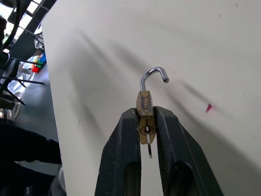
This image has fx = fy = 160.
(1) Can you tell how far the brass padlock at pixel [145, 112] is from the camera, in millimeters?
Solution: 91 mm.
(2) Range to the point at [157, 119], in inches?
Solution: 3.4 in.
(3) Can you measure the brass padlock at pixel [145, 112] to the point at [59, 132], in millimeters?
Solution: 159 mm.
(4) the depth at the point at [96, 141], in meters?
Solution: 0.164 m.
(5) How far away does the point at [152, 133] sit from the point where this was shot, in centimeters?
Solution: 9.2 cm.
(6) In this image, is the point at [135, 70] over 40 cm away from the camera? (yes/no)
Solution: No.
